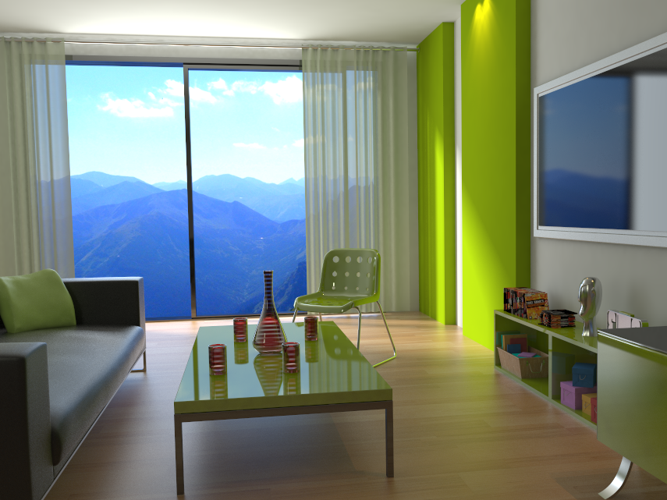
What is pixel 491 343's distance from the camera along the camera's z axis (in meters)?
4.95

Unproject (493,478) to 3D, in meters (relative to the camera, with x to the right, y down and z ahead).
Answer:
(0.61, 0.87, 2.60)

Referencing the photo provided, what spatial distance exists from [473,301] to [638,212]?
223cm

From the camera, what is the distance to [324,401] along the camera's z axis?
259 centimetres

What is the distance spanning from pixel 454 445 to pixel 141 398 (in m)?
1.83

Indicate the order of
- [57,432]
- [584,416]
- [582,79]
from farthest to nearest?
[582,79] > [584,416] > [57,432]

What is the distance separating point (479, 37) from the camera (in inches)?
199

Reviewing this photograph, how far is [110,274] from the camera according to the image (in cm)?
1234

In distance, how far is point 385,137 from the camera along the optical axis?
265 inches

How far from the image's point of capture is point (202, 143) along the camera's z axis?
1267 centimetres

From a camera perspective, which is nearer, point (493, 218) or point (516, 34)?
point (516, 34)

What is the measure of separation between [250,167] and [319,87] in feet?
20.9

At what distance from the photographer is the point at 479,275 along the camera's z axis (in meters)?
5.18

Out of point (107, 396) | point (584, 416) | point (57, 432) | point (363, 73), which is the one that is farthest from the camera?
point (363, 73)

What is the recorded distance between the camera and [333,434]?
3.17 meters

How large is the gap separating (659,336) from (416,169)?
186 inches

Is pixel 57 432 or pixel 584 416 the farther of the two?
pixel 584 416

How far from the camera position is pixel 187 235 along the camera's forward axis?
500 inches

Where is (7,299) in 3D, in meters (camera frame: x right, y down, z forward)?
(-1.81, 0.27, 3.91)

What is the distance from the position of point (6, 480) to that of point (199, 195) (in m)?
10.9

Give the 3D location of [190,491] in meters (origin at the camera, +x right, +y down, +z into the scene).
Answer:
(-0.53, 0.89, 2.57)

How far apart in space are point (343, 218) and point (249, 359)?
3609 millimetres

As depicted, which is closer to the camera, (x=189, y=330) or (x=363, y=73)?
(x=189, y=330)
